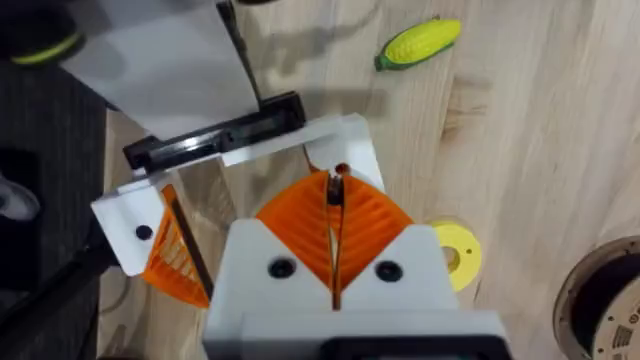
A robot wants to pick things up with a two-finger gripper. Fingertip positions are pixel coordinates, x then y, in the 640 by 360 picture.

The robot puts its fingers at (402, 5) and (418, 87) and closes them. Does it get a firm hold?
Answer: Yes

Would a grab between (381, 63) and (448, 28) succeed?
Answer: No

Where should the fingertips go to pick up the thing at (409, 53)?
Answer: [[406, 18], [426, 70]]

